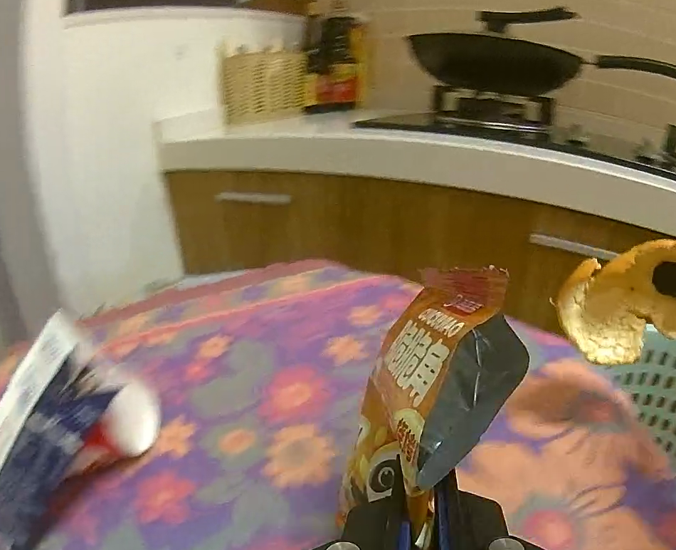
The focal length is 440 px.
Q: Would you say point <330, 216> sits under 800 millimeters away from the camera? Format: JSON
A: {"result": true}
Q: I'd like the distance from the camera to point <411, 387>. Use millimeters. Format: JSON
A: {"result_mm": 101}
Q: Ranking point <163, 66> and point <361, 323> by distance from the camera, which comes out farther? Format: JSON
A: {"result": "point <163, 66>"}
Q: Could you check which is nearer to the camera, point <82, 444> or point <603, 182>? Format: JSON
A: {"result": "point <82, 444>"}
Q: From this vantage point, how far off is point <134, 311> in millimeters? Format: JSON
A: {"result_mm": 387}
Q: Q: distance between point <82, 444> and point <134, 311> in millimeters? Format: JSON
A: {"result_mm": 216}
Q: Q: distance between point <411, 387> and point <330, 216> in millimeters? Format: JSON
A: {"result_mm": 519}
